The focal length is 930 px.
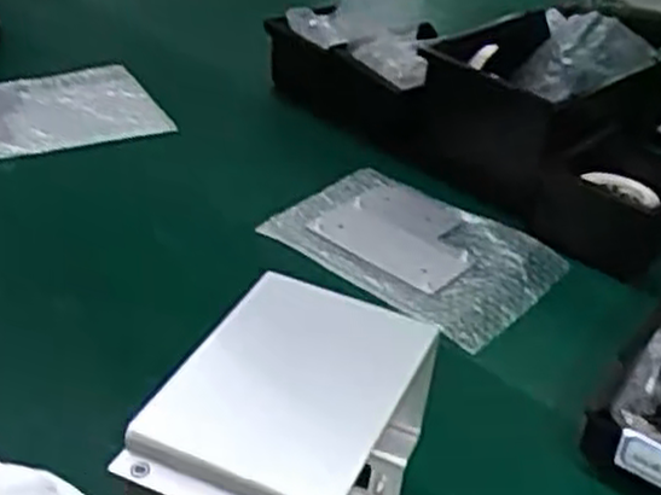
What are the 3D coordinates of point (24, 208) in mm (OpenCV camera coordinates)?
(-262, -34, 787)

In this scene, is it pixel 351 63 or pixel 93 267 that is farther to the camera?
pixel 351 63

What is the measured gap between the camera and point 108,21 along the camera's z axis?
1.165 metres

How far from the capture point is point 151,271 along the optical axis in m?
0.697

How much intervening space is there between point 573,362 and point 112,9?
78.8cm

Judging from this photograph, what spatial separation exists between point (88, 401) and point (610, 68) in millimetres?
564

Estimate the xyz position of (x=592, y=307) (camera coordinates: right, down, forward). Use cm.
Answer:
(20.1, 4.6, 71.6)

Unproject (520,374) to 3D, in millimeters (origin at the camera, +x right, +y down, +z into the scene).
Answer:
(132, 89, 650)

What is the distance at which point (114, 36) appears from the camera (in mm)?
1162

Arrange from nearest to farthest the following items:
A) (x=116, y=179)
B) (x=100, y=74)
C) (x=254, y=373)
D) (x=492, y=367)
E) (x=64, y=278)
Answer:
(x=254, y=373) → (x=492, y=367) → (x=64, y=278) → (x=116, y=179) → (x=100, y=74)

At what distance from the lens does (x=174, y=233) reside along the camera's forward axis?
0.768m

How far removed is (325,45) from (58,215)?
299 millimetres

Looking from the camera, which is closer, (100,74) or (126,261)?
(126,261)

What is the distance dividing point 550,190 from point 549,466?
0.946 ft

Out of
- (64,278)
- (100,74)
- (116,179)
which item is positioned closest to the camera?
(64,278)

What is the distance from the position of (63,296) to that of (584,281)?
41.9 cm

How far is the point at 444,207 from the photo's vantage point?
0.810 meters

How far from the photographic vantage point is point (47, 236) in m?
0.756

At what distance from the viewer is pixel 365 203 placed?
0.815 meters

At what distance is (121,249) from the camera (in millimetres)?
725

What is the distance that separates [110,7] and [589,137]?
64.8 centimetres

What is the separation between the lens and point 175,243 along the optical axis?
0.768 meters

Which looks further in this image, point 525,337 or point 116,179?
point 116,179
